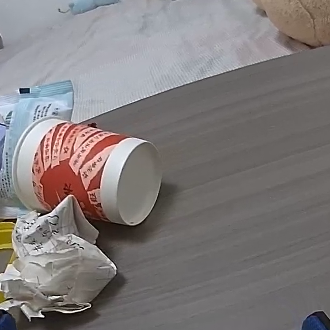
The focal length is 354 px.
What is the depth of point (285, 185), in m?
0.212
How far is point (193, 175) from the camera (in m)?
0.245
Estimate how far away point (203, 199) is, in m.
0.226
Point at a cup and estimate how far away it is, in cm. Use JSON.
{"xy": [85, 175], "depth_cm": 20.0}
